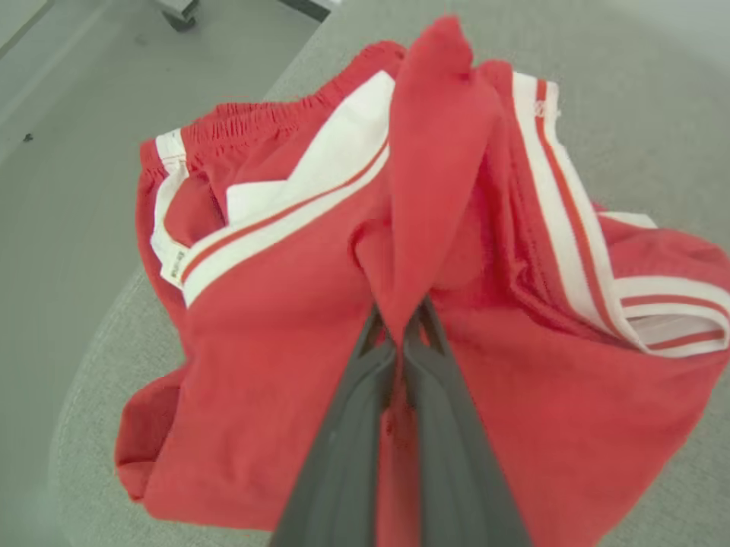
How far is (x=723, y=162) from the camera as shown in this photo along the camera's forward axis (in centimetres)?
22.0

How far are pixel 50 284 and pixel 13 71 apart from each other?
1.267 feet

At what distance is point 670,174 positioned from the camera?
0.217m

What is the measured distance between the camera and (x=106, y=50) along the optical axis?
0.677 meters

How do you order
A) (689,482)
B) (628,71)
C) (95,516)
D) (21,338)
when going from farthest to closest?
(21,338) > (628,71) > (95,516) > (689,482)

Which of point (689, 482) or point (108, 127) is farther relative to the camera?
point (108, 127)

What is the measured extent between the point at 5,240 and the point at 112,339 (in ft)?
1.826

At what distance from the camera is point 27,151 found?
2.066ft

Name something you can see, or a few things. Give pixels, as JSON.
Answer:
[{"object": "garment", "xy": [433, 191]}]

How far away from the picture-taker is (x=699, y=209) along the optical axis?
8.24 inches

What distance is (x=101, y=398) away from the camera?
210mm

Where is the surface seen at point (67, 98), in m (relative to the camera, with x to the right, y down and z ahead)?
(-0.500, -0.296, 0.654)

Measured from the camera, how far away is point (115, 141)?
62.8 centimetres

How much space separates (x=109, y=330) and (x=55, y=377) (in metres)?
0.442

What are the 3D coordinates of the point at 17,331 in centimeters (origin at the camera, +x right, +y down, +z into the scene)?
(-49.8, 8.4, 54.8)

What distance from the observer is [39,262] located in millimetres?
578

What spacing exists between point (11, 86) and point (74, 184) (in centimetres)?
22.7

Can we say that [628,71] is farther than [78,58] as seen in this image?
No
